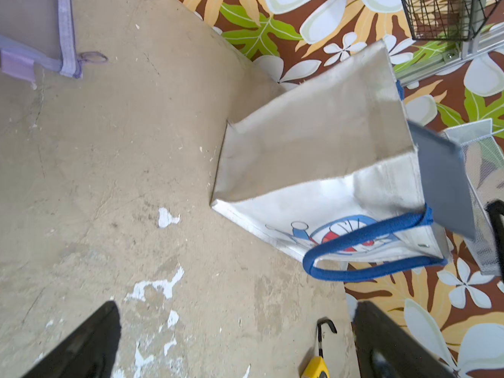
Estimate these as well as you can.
What's the straight-line gap from fingertip to the white canvas bag at <309, 145>? Tell me briefly. About 24.3 cm straight-line.
